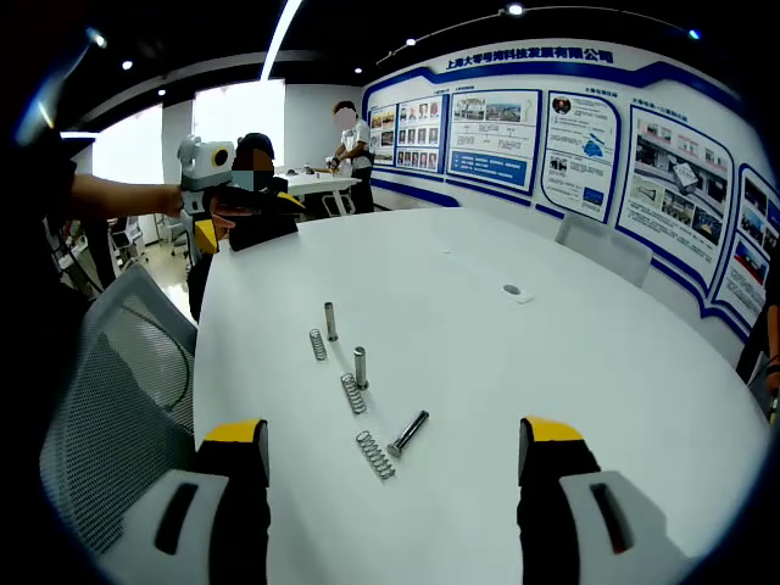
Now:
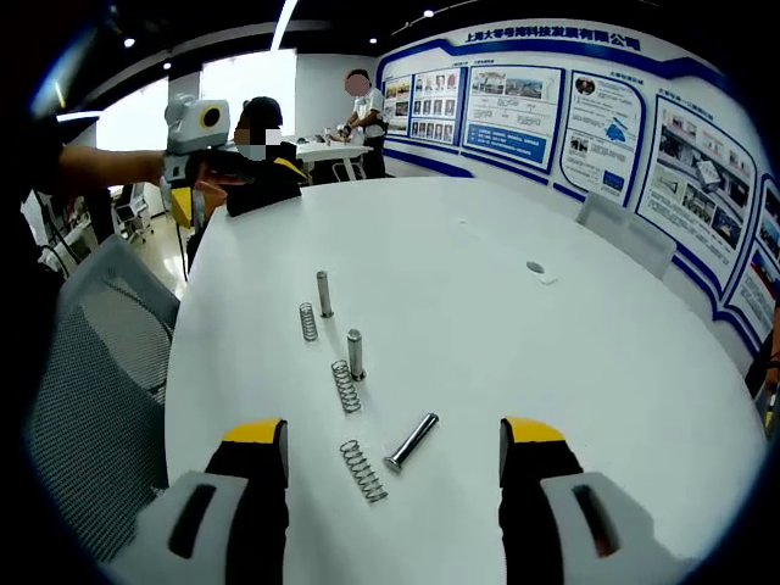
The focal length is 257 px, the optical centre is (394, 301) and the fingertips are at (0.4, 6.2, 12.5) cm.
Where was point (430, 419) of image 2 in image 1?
[422, 416]
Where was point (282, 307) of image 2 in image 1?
[290, 333]
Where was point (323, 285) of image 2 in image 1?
[330, 314]
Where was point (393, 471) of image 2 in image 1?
[394, 456]
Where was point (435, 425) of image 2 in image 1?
[426, 421]
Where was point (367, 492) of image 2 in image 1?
[379, 472]
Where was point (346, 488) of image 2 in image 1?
[359, 470]
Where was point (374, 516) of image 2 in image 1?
[386, 490]
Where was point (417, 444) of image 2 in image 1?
[412, 435]
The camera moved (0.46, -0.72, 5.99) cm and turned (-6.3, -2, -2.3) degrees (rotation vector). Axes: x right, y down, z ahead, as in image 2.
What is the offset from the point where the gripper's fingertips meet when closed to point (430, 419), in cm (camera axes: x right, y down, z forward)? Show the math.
Match in image 1: (422, 416)
Lens distortion: small
Without the rotation = (422, 416) rotated by (6.3, 2, 2.3) degrees = (426, 385)
Shift in y = 385 - 419 = -34 px
Pixels from centre = 385 - 301 = 84 px
Depth = (focal length × move down - pixels from centre × move ahead) / shift = (257 × (-0.72) - 84 × 5.99) / (-34) = (-185.04 - 503.16) / (-34) = -688.2 / (-34) = 20.2 cm
Right of the camera ≈ 3.1 cm
Down from the camera ≈ 10.1 cm
Offset = (right, down, depth) - fingertips = (3.1, 10.1, 20.2) - (0.4, 6.2, 12.5) = (2.7, 3.9, 7.7) cm
Would the fingertips close on that exact spot? no
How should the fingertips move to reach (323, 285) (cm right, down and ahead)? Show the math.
Match in image 1: (330, 314)
Lens distortion: small
Without the rotation = (330, 314) rotated by (6.3, 2, 2.3) degrees = (339, 283)
Shift in x = 339 - 323 = 16 px
Pixels from centre = 339 - 394 = -55 px
Depth = (focal length × move right - pixels from centre × move ahead) / shift = (257 × 0.46 - (-55) × 5.99) / 16 = (118.22 - (-329.45)) / 16 = 447.67 / 16 = 28.0 cm
Right of the camera ≈ -7.9 cm
Down from the camera ≈ -1.7 cm
Offset = (right, down, depth) - fingertips = (-7.9, -1.7, 28.0) - (0.4, 6.2, 12.5) = (-8.3, -7.9, 15.5) cm
Would the fingertips close on that exact spot? no
